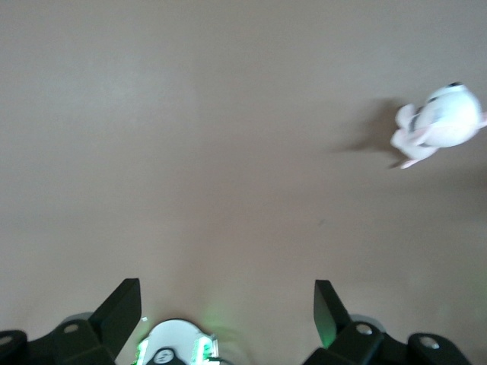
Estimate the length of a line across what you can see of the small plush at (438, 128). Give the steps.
Physical span ~ 9.0 cm
Edges: (426, 102), (446, 146)
Apparent span = sqrt((446 - 426)**2 + (146 - 102)**2) = 48 px
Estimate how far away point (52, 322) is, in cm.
76.6
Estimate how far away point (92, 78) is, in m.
0.62
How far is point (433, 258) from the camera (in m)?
0.76
